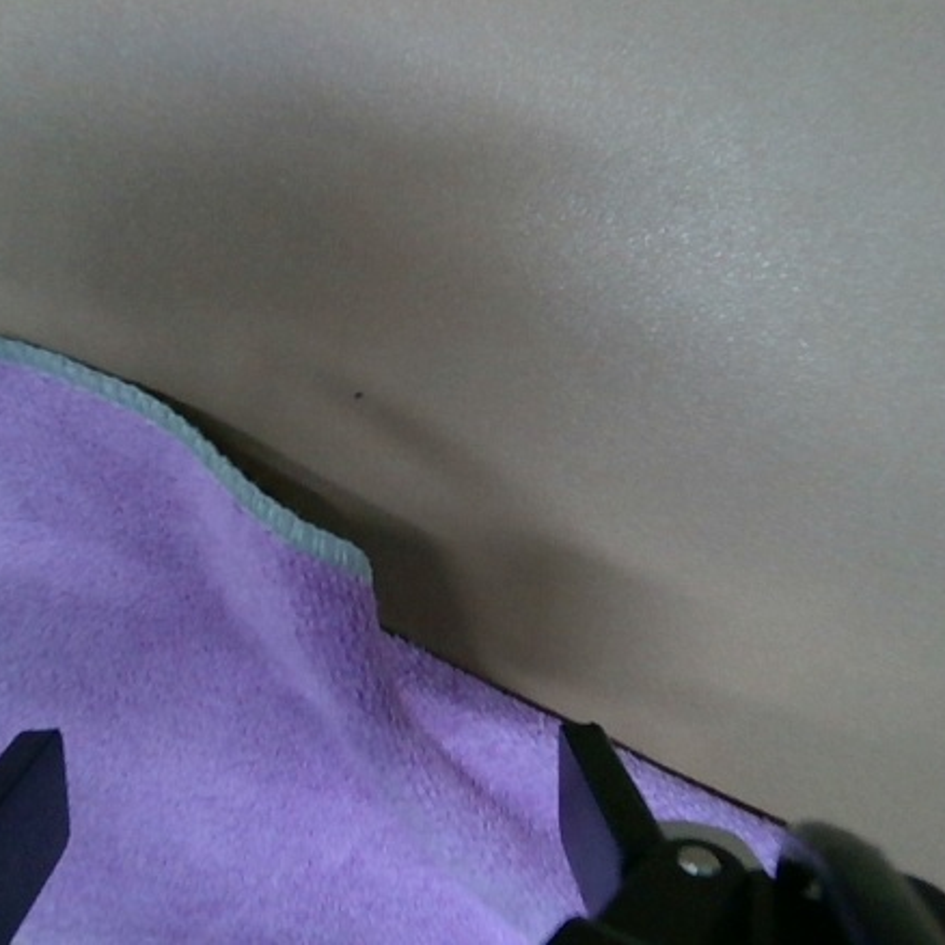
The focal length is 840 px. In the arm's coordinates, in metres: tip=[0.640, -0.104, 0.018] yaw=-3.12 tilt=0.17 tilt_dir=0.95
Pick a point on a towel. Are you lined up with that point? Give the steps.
Towel: at (171, 710)
Going straight down, the gripper lands at: (321, 707)
Gap right in the picture ~ -0.034 m
Gap up in the picture ~ -0.005 m
Picture right, in the arm's axes = (cos(yaw), sin(yaw)) = (cos(-3.12), sin(-3.12)) = (-1.000, -0.022)
Picture up, in the arm's axes = (-sin(yaw), cos(yaw)) = (0.022, -1.000)
Move = gap right * picture right + gap up * picture up = -0.034 * (-1.000, -0.022) + (-0.005) * (0.022, -1.000) = (0.034, 0.006) m
Goal = tip + move = (0.640, -0.104) + (0.034, 0.006) = (0.674, -0.098) m
Length of the move = sqrt(0.034**2 + 0.006**2) = 0.035 m
Lined up (within 0.02 m)? 0.035 >= 0.02, so no
